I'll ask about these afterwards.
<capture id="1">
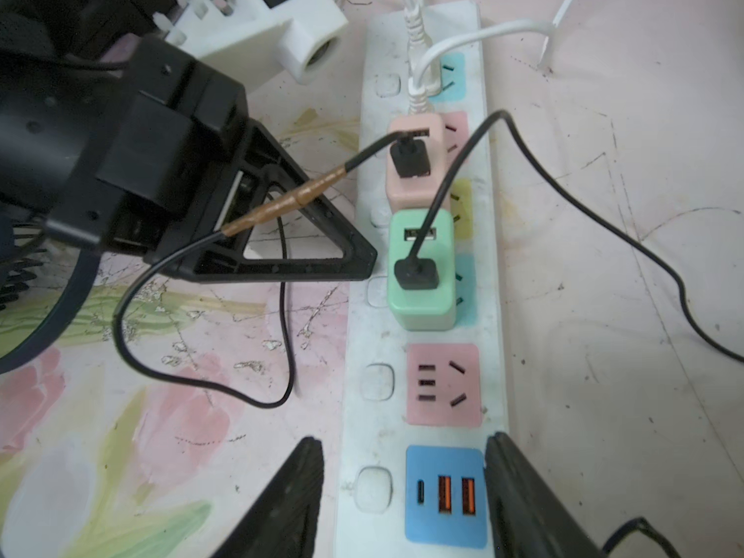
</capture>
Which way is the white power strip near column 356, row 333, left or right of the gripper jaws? left
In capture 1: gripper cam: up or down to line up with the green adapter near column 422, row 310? up
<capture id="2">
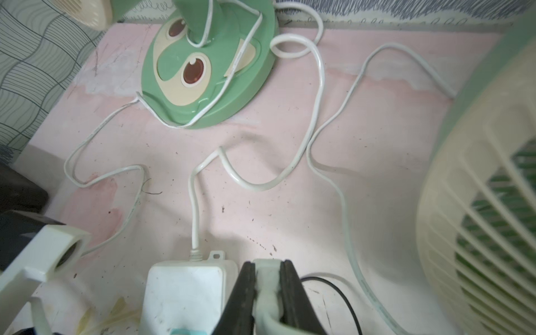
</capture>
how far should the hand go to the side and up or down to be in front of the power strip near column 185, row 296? left by 2.6 inches, down by 2.8 inches
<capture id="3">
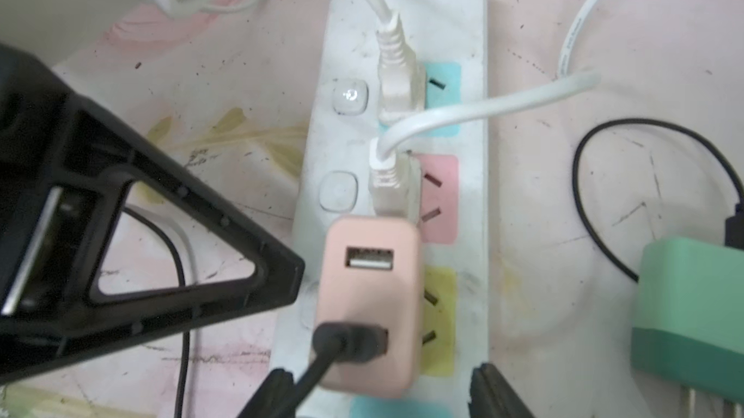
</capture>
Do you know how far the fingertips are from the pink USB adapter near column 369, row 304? 0.9 inches
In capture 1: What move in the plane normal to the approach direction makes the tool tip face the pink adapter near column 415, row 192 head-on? right by 0.2 inches, up by 2.1 inches
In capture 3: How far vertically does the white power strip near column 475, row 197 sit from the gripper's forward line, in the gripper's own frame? up by 0.8 inches
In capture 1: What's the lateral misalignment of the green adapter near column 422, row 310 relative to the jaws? right by 0.3 inches
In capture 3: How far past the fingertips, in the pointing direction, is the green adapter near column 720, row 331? 0.9 inches
